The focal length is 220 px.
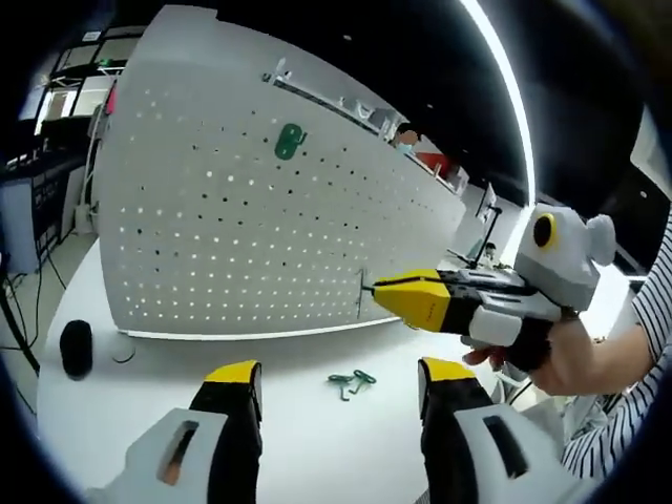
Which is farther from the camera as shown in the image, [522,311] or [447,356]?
[447,356]

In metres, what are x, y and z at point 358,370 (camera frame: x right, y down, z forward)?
(0.036, 0.195, 0.355)

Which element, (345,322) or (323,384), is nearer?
(323,384)

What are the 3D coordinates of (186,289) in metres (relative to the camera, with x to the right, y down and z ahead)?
(-0.205, 0.041, 0.249)

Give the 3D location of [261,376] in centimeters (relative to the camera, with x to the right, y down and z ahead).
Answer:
(-11.6, 17.9, 29.2)

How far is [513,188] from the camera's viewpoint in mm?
3661

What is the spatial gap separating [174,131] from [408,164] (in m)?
0.35

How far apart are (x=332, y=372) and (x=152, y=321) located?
310 mm

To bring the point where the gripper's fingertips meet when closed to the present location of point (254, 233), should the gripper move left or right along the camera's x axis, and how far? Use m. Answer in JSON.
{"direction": "left", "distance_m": 0.104}

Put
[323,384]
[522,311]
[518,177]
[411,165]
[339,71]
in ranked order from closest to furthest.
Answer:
1. [522,311]
2. [323,384]
3. [411,165]
4. [339,71]
5. [518,177]

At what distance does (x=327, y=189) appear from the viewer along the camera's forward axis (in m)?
0.29

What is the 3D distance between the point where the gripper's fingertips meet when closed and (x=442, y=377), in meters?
0.07

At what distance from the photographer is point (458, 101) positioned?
6.979 ft

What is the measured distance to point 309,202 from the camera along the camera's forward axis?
288 mm

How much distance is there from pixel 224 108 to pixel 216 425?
0.849ft

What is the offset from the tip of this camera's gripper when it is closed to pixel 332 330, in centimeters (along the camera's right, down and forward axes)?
(-1.0, 10.4, 34.0)

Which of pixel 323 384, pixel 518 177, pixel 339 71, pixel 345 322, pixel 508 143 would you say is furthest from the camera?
pixel 518 177

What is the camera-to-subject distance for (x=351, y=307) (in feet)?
1.50

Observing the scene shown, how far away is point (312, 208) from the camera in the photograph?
0.30 metres

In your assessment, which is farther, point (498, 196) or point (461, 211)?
point (498, 196)

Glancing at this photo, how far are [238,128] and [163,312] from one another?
0.27m

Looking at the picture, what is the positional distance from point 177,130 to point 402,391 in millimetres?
524

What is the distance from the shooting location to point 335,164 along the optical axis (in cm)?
27.8

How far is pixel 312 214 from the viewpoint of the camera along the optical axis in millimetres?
300

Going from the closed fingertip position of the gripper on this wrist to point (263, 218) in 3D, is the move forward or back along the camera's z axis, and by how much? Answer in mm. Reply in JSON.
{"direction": "forward", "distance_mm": 141}

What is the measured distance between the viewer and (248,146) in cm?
21.0

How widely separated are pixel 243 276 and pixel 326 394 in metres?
0.22
